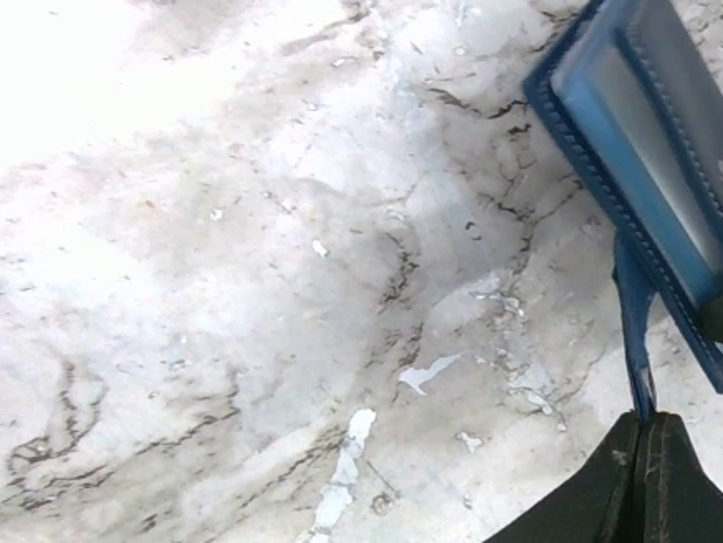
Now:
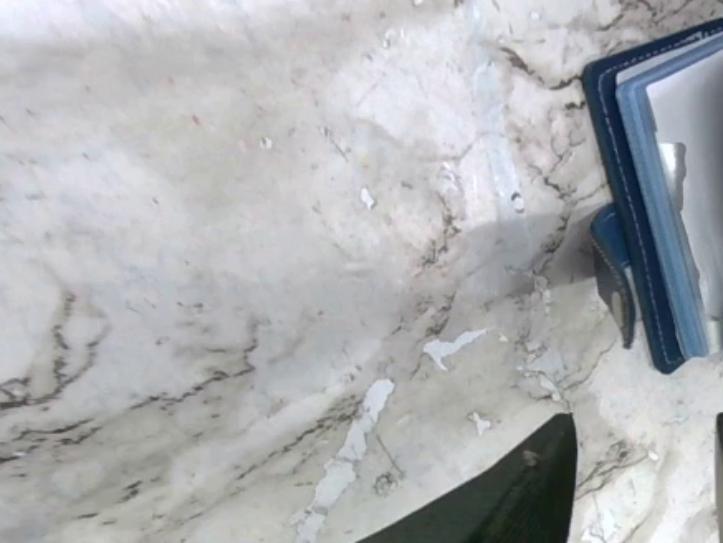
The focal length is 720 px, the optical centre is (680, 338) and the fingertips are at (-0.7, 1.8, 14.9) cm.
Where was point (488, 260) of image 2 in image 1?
[452, 289]
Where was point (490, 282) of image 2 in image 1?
[457, 309]
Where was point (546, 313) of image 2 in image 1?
[522, 332]
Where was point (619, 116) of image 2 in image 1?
[573, 122]
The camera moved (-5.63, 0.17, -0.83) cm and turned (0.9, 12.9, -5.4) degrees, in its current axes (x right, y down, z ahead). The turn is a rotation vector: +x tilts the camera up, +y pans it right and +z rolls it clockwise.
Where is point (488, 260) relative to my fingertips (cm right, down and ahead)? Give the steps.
In image 1: (452, 289)
Lens distortion: small
With the camera's turn undone = (452, 289) rotated by (-0.9, -12.9, 5.4) degrees = (263, 264)
Disparity in x = 263 - 488 = -225 px
Pixels from centre = 263 - 680 = -417 px
Depth = (focal length * move right - pixels from centre * move ahead) / disparity = (720 * (-5.63) - (-417) * (-0.83)) / (-225) = (-4053.6 - 346.11) / (-225) = -4399.71 / (-225) = 19.6 cm
Right of the camera = (x - centre x) * depth / focal length = (488 - 680) * 19.6 / 720 = -5.2 cm
Down from the camera = (y - centre y) * depth / focal length = (260 - 338) * 19.6 / 720 = -2.1 cm
From the fingertips = (right, down, depth) - fingertips = (-5.2, -2.1, 19.6) - (-0.7, 1.8, 14.9) = (-4.5, -3.9, 4.7) cm
Between the fingers? no
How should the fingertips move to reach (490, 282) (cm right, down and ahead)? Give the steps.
In image 1: (457, 309)
Lens distortion: small
With the camera's turn undone = (457, 309) rotated by (-0.9, -12.9, 5.4) degrees = (267, 287)
Disparity in x = 267 - 490 = -223 px
Pixels from centre = 267 - 680 = -413 px
Depth = (focal length * move right - pixels from centre * move ahead) / disparity = (720 * (-5.63) - (-413) * (-0.83)) / (-223) = (-4053.6 - 342.79) / (-223) = -4396.39 / (-223) = 19.7 cm
Right of the camera = (x - centre x) * depth / focal length = (490 - 680) * 19.7 / 720 = -5.2 cm
Down from the camera = (y - centre y) * depth / focal length = (282 - 338) * 19.7 / 720 = -1.5 cm
From the fingertips = (right, down, depth) - fingertips = (-5.2, -1.5, 19.7) - (-0.7, 1.8, 14.9) = (-4.5, -3.3, 4.8) cm
Between the fingers? no
